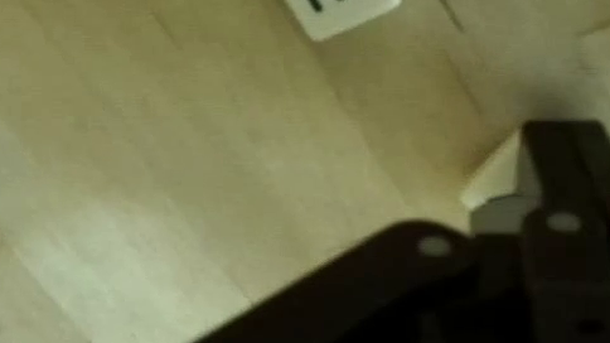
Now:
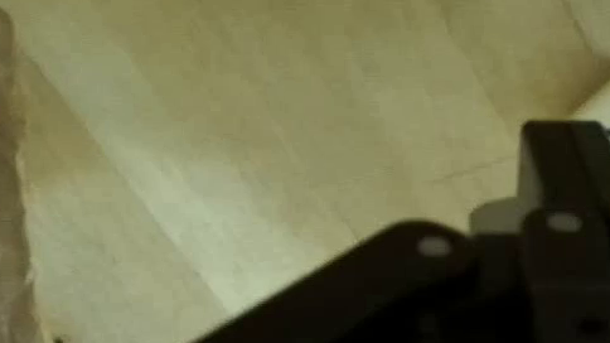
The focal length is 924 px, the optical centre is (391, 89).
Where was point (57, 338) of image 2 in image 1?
out of view
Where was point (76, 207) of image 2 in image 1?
out of view
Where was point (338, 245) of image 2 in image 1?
[235, 313]
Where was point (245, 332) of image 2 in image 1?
on the gripper
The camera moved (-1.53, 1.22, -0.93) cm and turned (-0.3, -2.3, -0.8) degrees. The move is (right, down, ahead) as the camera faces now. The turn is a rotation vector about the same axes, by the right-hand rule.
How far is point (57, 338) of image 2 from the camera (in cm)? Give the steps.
Match in image 1: out of view, so can't triangulate
Depth ≈ 26.5 cm
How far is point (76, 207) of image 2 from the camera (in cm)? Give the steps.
Match in image 1: out of view, so can't triangulate
Depth ≈ 23.6 cm
